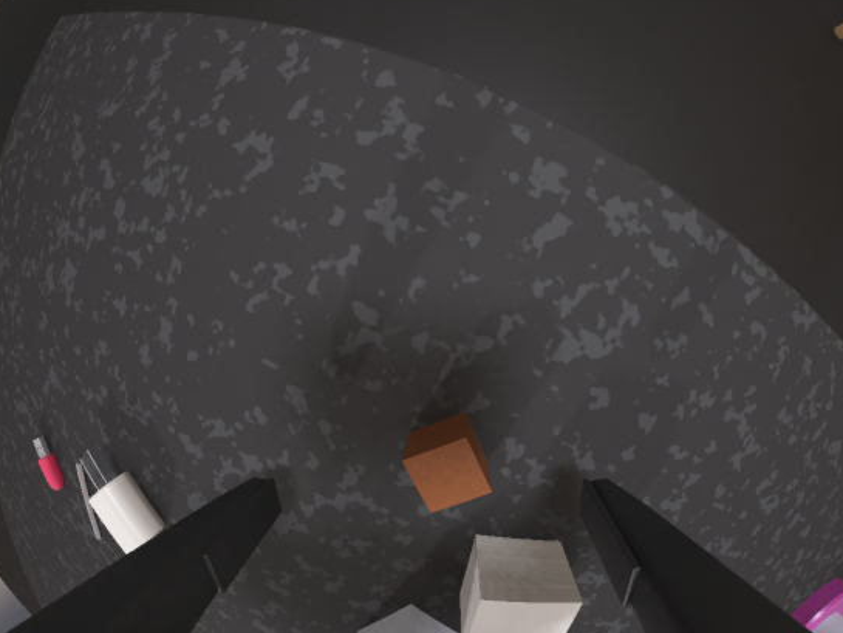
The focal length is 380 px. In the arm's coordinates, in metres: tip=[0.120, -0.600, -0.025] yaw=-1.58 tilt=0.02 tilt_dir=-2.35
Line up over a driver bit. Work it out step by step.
Driver bit: at (87, 496)
Spot straight below the gripper: (428, 469)
Offset right in the image ≈ -0.201 m
Offset up in the image ≈ -0.041 m
Image right, in the arm's axes = (cos(yaw), sin(yaw)) = (cos(-1.58), sin(-1.58)) = (-0.009, -1.000)
Image up, in the arm's axes = (-sin(yaw), cos(yaw)) = (1.000, -0.009)
Move = offset right × image right + offset up × image up = -0.201 × (-0.009, -1.000) + (-0.041) × (1.000, -0.009) = (-0.039, 0.201) m
Target = tip + move = (0.120, -0.600) + (-0.039, 0.201) = (0.081, -0.399) m
Length of the move = √((-0.039)² + 0.201²) = 0.205 m
Lined up already (within 0.02 m)? 0.205 ≥ 0.02, so no
